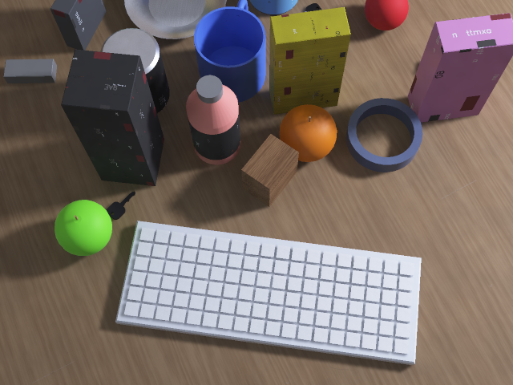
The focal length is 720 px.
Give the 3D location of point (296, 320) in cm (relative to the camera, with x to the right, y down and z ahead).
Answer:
(4.8, 15.2, 85.7)

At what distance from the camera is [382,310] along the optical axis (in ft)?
2.824

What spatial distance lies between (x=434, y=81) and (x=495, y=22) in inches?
3.76

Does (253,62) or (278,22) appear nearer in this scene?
(278,22)

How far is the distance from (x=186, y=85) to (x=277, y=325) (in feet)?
1.177

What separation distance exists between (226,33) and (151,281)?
355mm

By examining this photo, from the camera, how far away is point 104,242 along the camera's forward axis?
0.877 m

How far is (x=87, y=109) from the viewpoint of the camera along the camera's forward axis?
29.84 inches

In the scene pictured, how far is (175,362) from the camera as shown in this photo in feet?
2.813

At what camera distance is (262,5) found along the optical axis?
102.0 centimetres

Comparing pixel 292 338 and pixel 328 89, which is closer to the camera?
pixel 292 338

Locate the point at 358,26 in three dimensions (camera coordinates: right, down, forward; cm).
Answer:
(14.6, -23.7, 103.1)

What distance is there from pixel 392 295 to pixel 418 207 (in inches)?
5.06

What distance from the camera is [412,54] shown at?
101.3 cm

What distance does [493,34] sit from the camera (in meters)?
0.820

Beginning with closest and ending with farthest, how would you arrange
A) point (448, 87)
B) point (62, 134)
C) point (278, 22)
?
point (278, 22) < point (448, 87) < point (62, 134)

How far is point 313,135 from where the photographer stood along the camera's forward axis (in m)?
0.895
